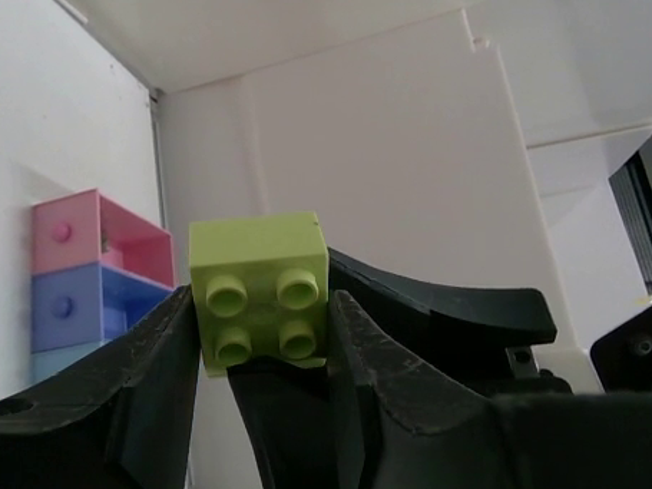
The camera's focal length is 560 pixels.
> Guess how far pixel <145, 205> is from the lens. (in mm) No need to be exact.
793 millimeters
> Taking depth into account, what's the distance between pixel <16, 271> and the pale yellow-green lego seen at <258, 291> in mm? No need to be exact.
462 millimeters
> Relative to the pale yellow-green lego seen at <258, 291>, how far back does pixel <80, 42> sit in mm? No need to be exact.
568 millimeters
> If I drew a straight line from pixel <80, 42> to pixel <145, 205>, how long would it be in mm? No need to be exact.
233 millimeters
